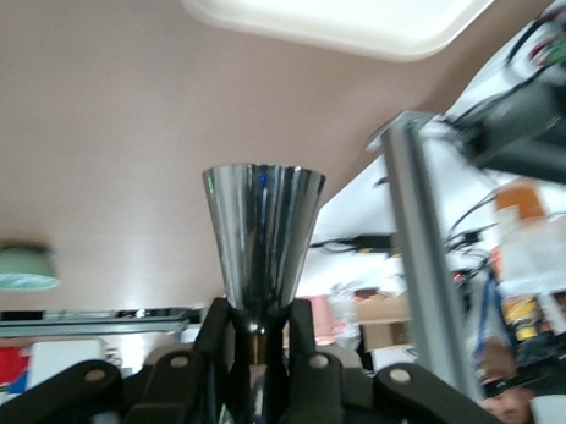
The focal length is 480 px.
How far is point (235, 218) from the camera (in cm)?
14.0
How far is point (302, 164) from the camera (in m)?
0.62
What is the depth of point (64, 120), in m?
0.48
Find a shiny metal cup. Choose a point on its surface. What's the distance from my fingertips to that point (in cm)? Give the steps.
Where the fingertips would meet: pixel (260, 344), depth ~ 16.4 cm
Shiny metal cup: pixel (263, 203), depth ~ 13.8 cm
Forward = object depth - fingertip depth = 13.8 - 16.4 = -2.6 cm
Right of the fingertips ~ 0.3 cm
Down from the fingertips ~ -5.1 cm
Straight-line distance = sqrt(forward**2 + right**2 + down**2) = sqrt((-2.6)**2 + 0.3**2 + (-5.1)**2) = 5.7 cm
